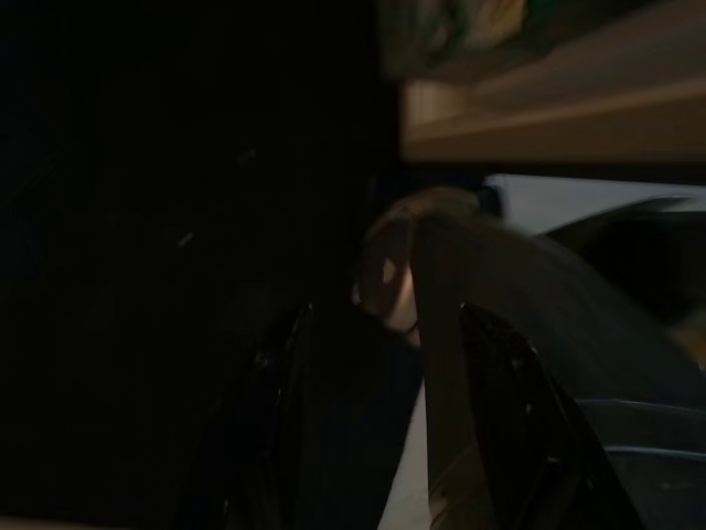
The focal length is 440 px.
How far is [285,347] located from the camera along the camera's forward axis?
89 mm

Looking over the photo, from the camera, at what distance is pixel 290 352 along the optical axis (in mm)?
88

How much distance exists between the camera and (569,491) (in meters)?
0.067

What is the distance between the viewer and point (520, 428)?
0.254 ft

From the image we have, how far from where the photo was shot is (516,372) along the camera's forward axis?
0.272ft

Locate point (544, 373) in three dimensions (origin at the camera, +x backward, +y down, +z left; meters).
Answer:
(-0.083, 0.021, -0.036)

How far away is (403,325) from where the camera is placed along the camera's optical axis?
1.030 ft

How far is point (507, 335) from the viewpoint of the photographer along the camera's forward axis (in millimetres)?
94

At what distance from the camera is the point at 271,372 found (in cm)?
8.2

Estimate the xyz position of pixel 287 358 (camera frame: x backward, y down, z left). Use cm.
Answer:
(-8.6, 1.8, 1.3)

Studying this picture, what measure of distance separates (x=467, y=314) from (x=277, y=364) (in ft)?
0.162

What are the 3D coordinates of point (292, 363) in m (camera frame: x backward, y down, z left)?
(-0.086, 0.019, 0.012)

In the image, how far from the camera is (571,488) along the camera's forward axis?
0.218 ft
